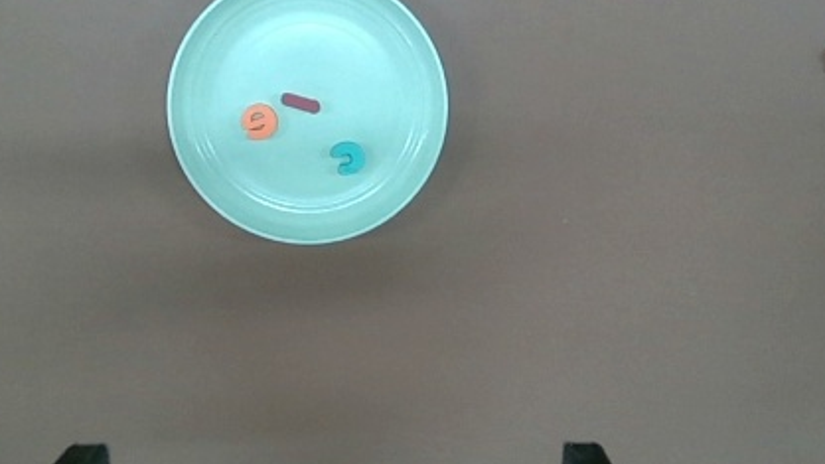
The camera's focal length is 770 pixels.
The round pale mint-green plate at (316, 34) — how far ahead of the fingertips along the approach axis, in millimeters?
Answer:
396mm
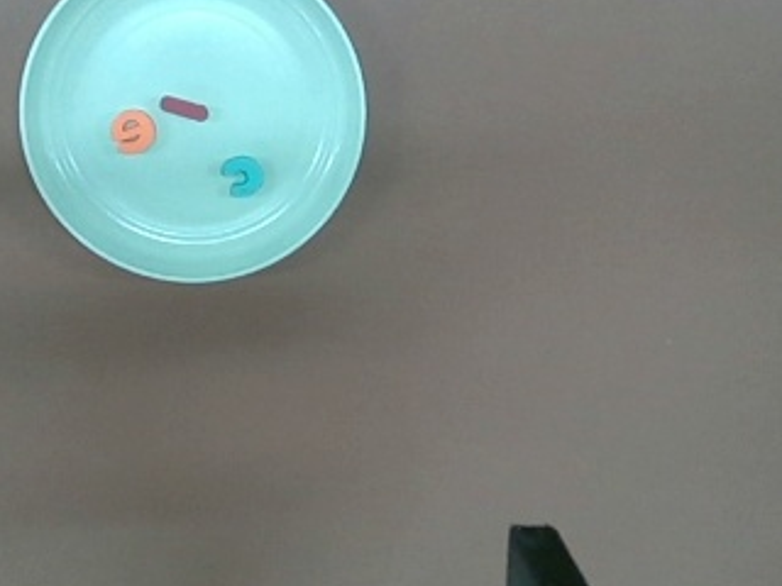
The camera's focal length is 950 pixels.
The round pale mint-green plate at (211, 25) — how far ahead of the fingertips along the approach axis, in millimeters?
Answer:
399mm
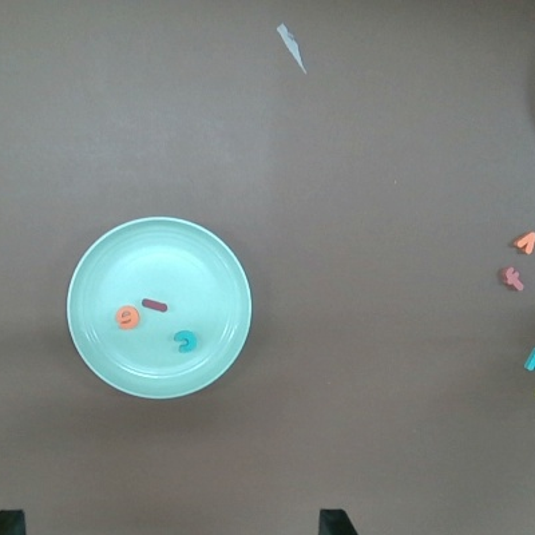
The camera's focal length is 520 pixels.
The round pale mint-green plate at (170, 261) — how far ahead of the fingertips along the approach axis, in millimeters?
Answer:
414mm
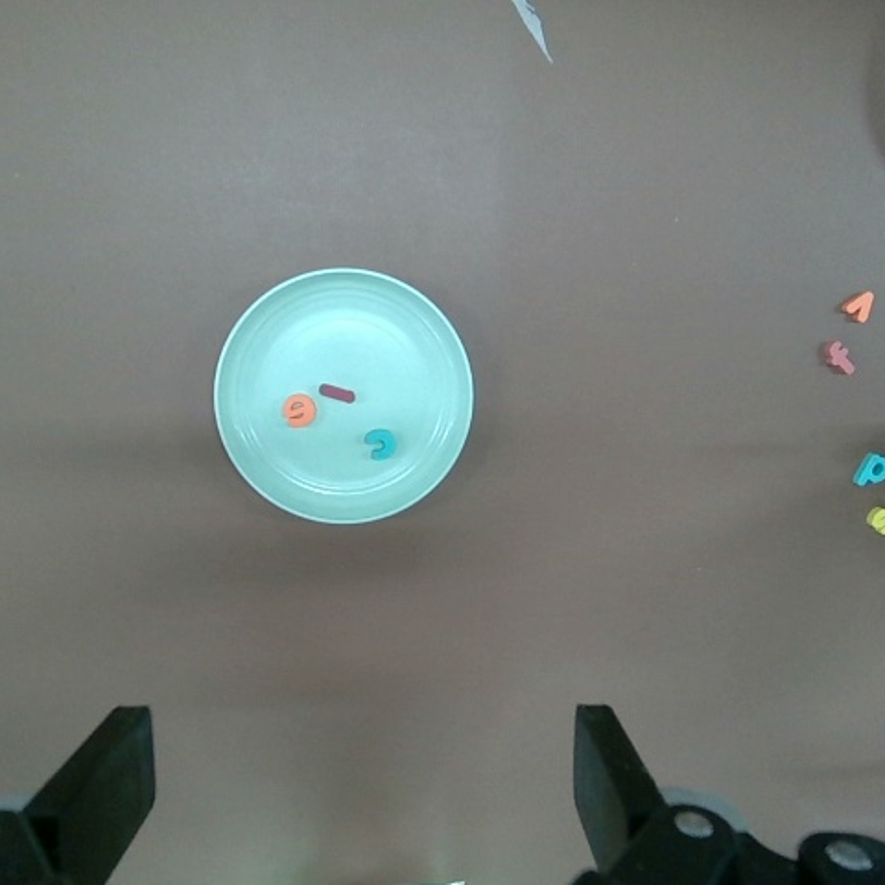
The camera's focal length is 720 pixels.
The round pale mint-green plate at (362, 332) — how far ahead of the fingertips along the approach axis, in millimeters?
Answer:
405mm
